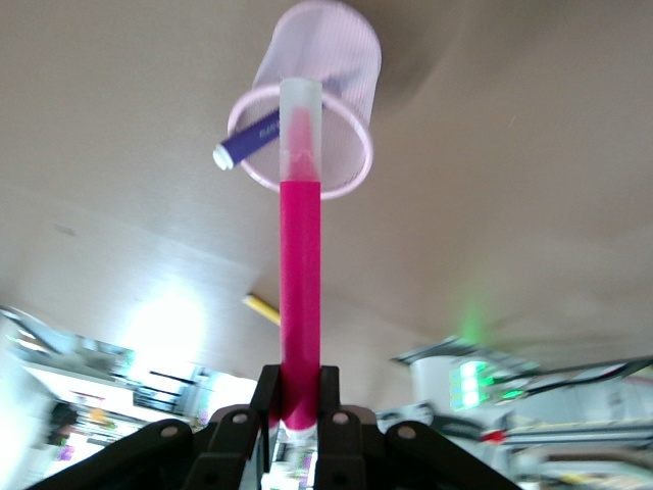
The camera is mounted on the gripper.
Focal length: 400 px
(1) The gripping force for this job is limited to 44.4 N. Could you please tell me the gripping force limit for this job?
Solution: 44.4 N
(2) Looking from the camera, how much further away is the spot at pixel 198,61 than the point at 250,138, in inches? A rough figure will do. Don't use digits.
Solution: Three inches.
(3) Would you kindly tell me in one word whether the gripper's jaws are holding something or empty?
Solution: Holding
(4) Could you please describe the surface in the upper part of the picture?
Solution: It is a plain, smooth, brownish-grey surface with some light reflecting off it.
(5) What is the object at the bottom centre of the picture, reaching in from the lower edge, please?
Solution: It is a black robotic gripper.
